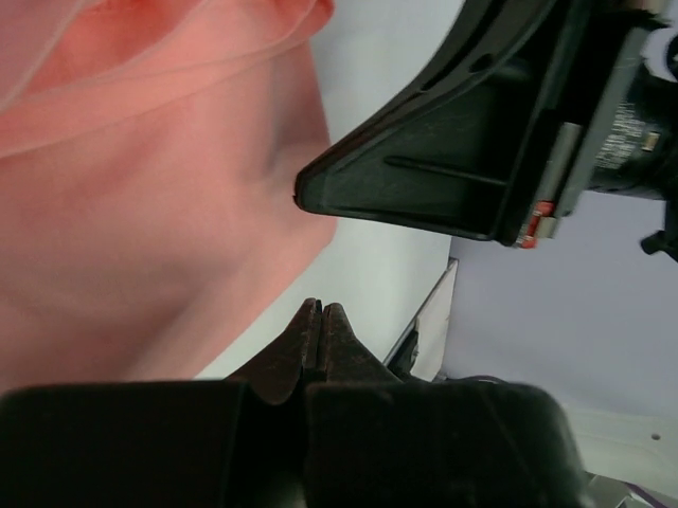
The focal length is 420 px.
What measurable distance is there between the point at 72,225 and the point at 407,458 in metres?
0.131

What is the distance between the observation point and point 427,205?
0.164 meters

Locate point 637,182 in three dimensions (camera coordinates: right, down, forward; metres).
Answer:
(0.132, -0.035, 0.184)

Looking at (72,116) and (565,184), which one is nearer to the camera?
(72,116)

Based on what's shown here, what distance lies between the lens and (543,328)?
0.722 metres

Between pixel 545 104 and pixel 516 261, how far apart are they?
0.594 metres

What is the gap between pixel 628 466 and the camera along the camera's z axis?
0.367m

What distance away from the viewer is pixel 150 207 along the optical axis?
0.146 meters

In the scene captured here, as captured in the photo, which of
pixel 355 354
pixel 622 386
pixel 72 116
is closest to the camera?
pixel 355 354

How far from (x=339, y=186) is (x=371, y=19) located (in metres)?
0.174

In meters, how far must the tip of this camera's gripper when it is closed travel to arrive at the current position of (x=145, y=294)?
0.068

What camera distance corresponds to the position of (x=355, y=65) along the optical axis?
0.264 meters

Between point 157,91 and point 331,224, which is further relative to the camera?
point 331,224

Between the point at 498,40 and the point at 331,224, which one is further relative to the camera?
the point at 331,224

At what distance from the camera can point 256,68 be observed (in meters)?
0.171

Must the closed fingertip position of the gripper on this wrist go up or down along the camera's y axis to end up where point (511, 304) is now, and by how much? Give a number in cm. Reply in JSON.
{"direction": "down", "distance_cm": 6.3}

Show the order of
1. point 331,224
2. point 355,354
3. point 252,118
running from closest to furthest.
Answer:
point 355,354, point 252,118, point 331,224

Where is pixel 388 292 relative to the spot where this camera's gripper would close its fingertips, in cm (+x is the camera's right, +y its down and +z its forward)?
(5.7, 2.0, 30.9)

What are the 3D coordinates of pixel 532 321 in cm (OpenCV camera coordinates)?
(33.5, 10.8, 72.7)

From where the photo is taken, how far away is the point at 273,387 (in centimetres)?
7.2

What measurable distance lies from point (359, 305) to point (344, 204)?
0.818 feet

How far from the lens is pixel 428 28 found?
35.0 cm

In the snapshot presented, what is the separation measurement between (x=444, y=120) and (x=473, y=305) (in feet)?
2.227

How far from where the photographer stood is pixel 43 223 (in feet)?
0.388

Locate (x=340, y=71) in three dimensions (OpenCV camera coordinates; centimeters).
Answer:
(-0.1, -11.5, 25.2)

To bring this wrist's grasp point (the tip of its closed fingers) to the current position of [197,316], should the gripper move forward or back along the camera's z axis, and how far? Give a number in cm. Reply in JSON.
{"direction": "forward", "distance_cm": 3.3}
